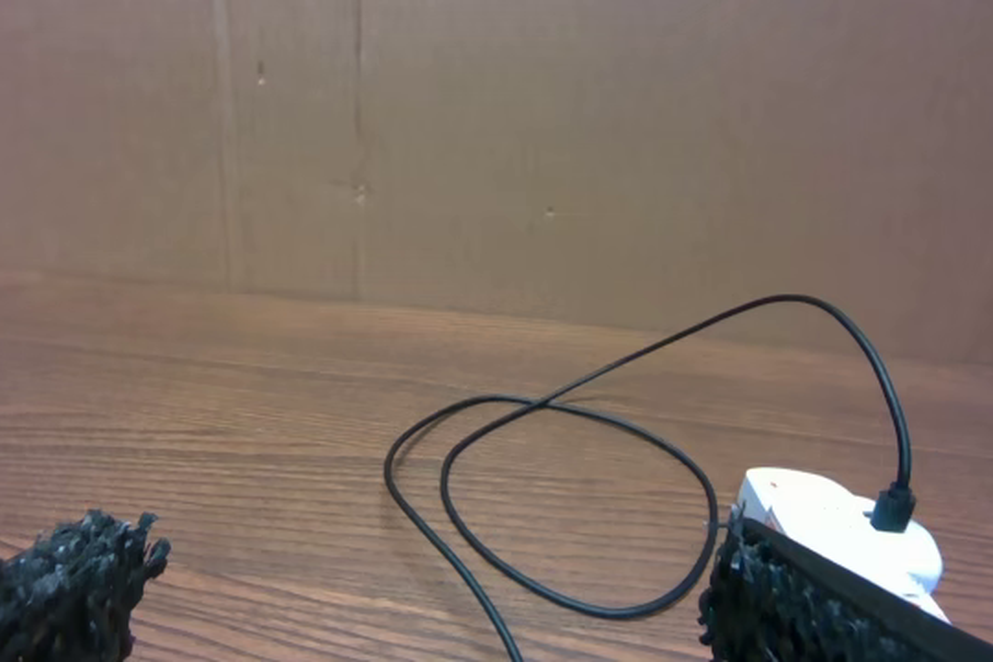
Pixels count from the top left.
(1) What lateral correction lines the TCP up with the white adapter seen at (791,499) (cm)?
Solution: Right 18.7 cm.
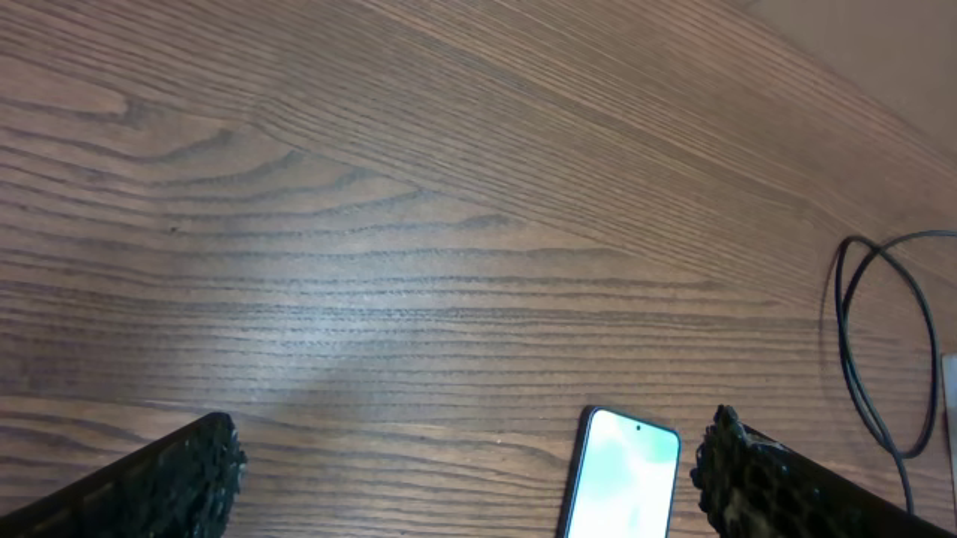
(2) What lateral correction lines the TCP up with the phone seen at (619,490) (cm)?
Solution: Right 8.2 cm.
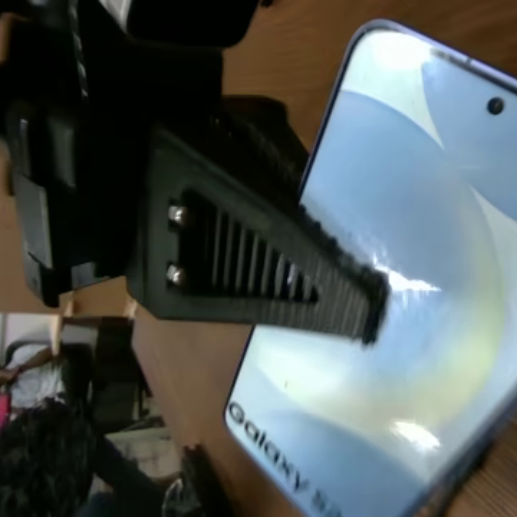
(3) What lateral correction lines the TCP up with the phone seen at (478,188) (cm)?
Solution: Right 3.5 cm.
